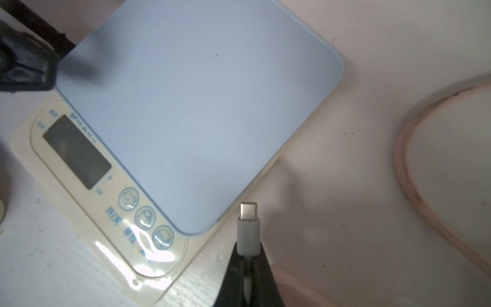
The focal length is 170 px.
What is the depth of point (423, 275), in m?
0.11
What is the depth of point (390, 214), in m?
0.11
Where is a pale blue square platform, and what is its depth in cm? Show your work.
Pixel: (196, 106)
Edges: (114, 14), (273, 155)
Apparent size = √((273 - 114)² + (155 - 14)²) = 213 px
Real size ≈ 12.9 cm
Depth = focal length · real size / apparent size = 170 · 12.9 / 213 = 10.3 cm
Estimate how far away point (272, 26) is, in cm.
10.4
